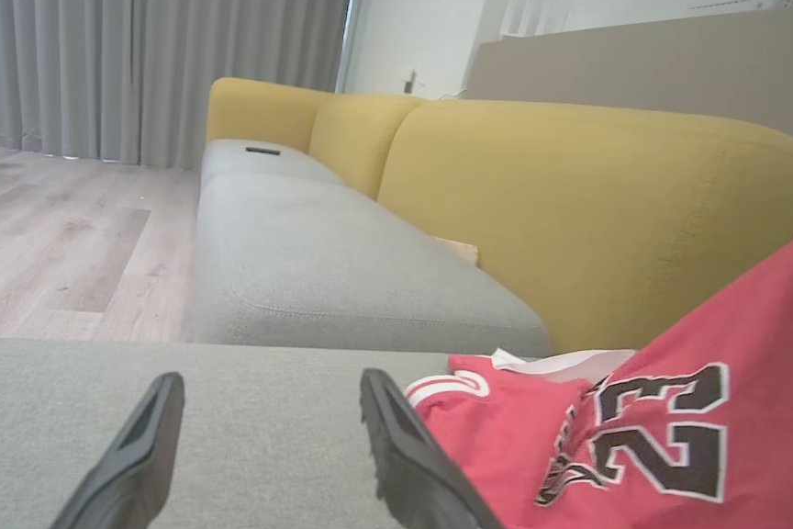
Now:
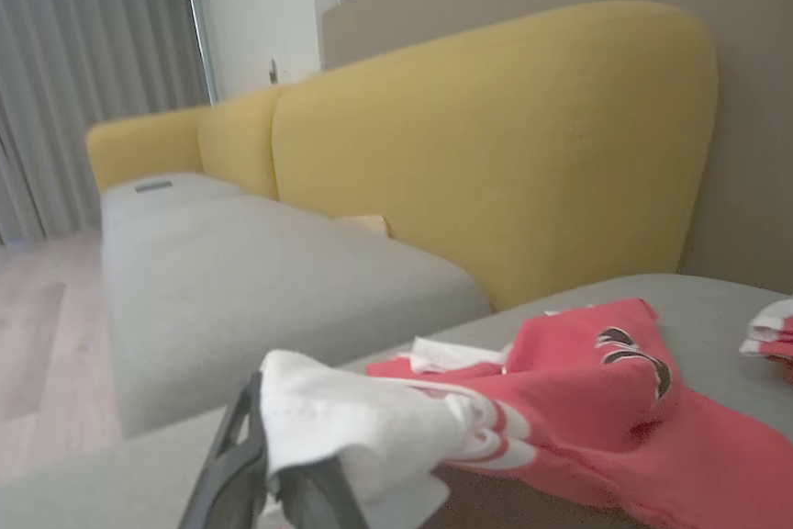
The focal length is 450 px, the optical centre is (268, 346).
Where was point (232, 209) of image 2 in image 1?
[336, 195]
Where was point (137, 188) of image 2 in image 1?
[246, 148]
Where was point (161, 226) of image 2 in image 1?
[269, 188]
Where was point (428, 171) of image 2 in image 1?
[537, 220]
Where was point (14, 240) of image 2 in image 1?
[110, 156]
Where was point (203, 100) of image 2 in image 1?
[328, 86]
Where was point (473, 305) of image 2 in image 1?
[537, 350]
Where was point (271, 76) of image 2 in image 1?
[406, 86]
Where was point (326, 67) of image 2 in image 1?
[465, 95]
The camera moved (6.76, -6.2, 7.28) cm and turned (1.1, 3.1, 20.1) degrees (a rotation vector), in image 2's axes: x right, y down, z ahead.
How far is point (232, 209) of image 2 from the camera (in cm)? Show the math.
In image 1: (336, 195)
Lens distortion: small
Without the rotation = (336, 195) rotated by (-1.1, -3.1, -20.1) degrees = (258, 195)
Shift in x = 258 - 232 = 26 px
Pixels from centre = 258 - 268 = -10 px
Depth = (focal length * move right - pixels from centre * move ahead) / shift = (450 * 6.76 - (-10) * 7.28) / 26 = (3042 - (-72.8)) / 26 = 3114.8 / 26 = 119.8 cm
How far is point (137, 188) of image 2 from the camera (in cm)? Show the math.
In image 1: (246, 148)
Lens distortion: small
Without the rotation = (246, 148) rotated by (-1.1, -3.1, -20.1) degrees = (157, 180)
Shift in x = 157 - 137 = 20 px
Pixels from centre = 157 - 268 = -111 px
Depth = (focal length * move right - pixels from centre * move ahead) / shift = (450 * 6.76 - (-111) * 7.28) / 20 = (3042 - (-808.08)) / 20 = 3850.08 / 20 = 192.5 cm
